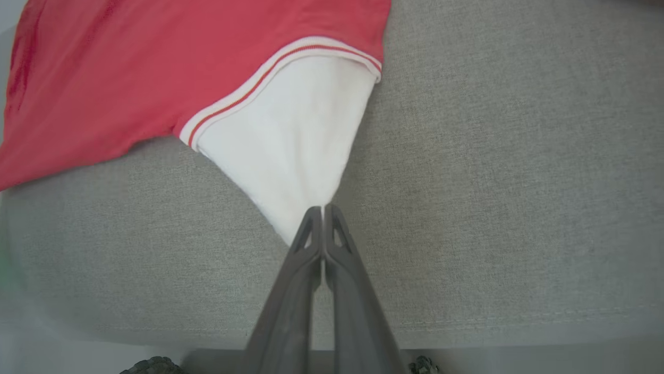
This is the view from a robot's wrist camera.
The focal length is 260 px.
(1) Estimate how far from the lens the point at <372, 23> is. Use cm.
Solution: 18.8 cm.
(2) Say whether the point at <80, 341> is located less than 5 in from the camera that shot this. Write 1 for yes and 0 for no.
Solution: 0
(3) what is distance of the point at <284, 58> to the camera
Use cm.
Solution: 17.3 cm.
